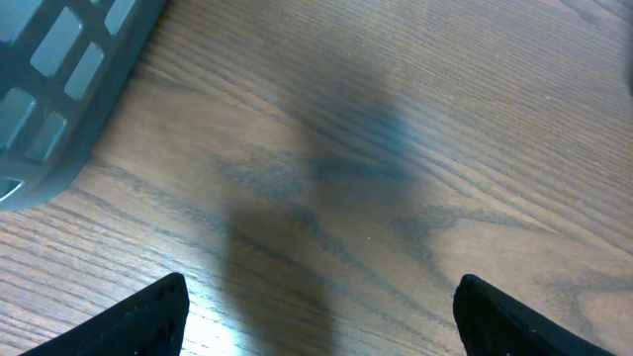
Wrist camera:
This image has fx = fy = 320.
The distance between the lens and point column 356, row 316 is 18.5 cm.
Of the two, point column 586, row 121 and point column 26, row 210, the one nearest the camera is point column 26, row 210.
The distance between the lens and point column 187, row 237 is 17.9 cm.
